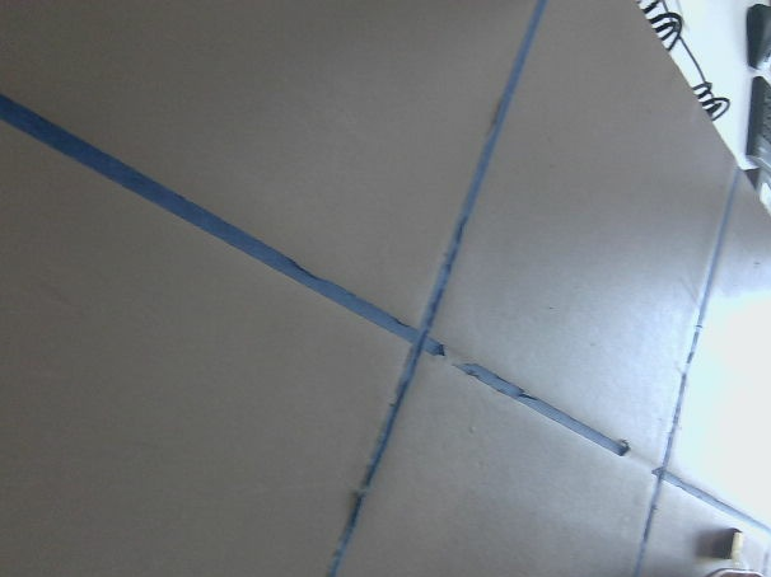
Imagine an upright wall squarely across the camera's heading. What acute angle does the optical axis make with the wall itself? Around 38 degrees.
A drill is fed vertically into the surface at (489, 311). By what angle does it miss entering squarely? Around 0 degrees.
